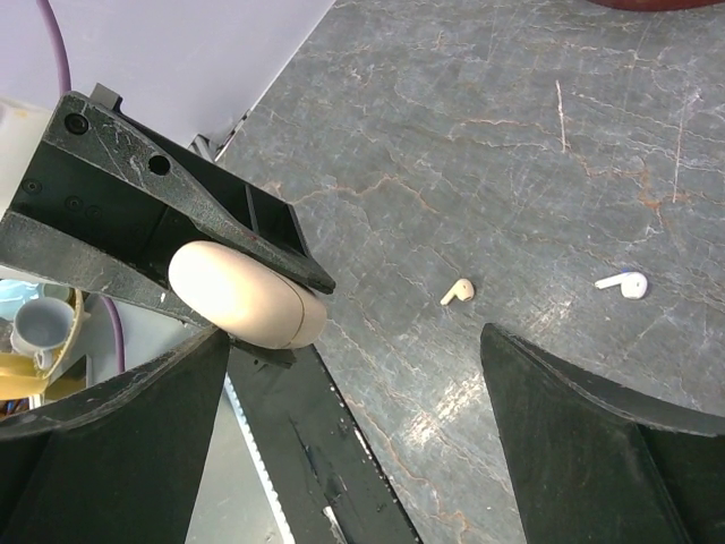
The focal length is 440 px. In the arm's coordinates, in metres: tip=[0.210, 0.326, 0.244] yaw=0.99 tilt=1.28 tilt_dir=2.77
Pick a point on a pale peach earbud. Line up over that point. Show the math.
Pale peach earbud: at (458, 291)
Going straight down, the gripper lands at: (531, 387)
Gap right in the picture ~ -0.046 m
Gap up in the picture ~ 0.080 m
Picture right, in the arm's axes = (cos(yaw), sin(yaw)) = (cos(0.99), sin(0.99)) = (0.549, 0.836)
Picture up, in the arm's axes = (-sin(yaw), cos(yaw)) = (-0.836, 0.549)
Move = gap right * picture right + gap up * picture up = -0.046 * (0.549, 0.836) + 0.080 * (-0.836, 0.549) = (-0.092, 0.005) m
Goal = tip + move = (0.210, 0.326) + (-0.092, 0.005) = (0.118, 0.331) m
Distance to move = sqrt((-0.092)**2 + 0.005**2) = 0.092 m
Lined up to begin with (within 0.02 m)? 0.092 >= 0.02, so no
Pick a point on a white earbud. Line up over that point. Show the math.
White earbud: at (623, 283)
Going straight down, the gripper lands at: (531, 387)
Gap right in the picture ~ 0.074 m
Gap up in the picture ~ 0.063 m
Picture right, in the arm's axes = (cos(yaw), sin(yaw)) = (cos(0.99), sin(0.99)) = (0.549, 0.836)
Picture up, in the arm's axes = (-sin(yaw), cos(yaw)) = (-0.836, 0.549)
Move = gap right * picture right + gap up * picture up = 0.074 * (0.549, 0.836) + 0.063 * (-0.836, 0.549) = (-0.012, 0.096) m
Goal = tip + move = (0.210, 0.326) + (-0.012, 0.096) = (0.198, 0.422) m
Distance to move = sqrt((-0.012)**2 + 0.096**2) = 0.097 m
Lined up to begin with (within 0.02 m)? 0.097 >= 0.02, so no
